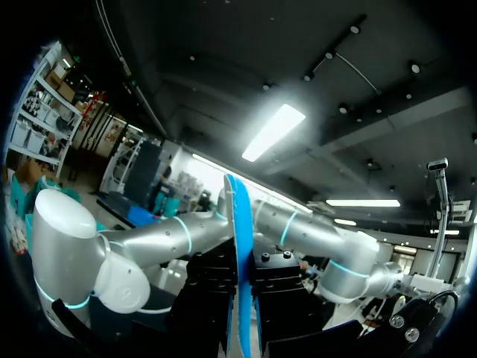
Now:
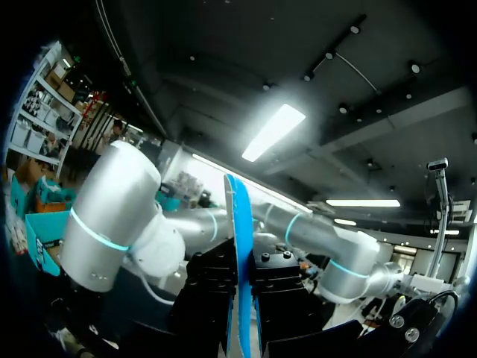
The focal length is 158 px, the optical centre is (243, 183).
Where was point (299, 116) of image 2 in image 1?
[299, 116]
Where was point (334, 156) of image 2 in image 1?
[334, 157]
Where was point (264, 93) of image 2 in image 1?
[264, 93]
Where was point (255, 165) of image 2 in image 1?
[255, 165]
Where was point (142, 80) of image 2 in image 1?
[142, 80]
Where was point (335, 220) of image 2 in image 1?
[334, 220]
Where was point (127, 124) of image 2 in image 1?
[127, 124]
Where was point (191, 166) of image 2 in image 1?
[191, 166]
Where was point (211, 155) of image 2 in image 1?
[211, 155]
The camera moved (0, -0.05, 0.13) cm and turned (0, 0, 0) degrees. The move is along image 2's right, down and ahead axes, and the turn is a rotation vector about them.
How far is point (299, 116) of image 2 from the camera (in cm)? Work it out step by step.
Match in image 1: (299, 116)
Lens distortion: too large to triangulate
Depth by eye ~ 154.8 cm
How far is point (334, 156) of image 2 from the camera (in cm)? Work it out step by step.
Match in image 1: (334, 157)
Lens distortion: too large to triangulate
Depth by eye ~ 272.3 cm
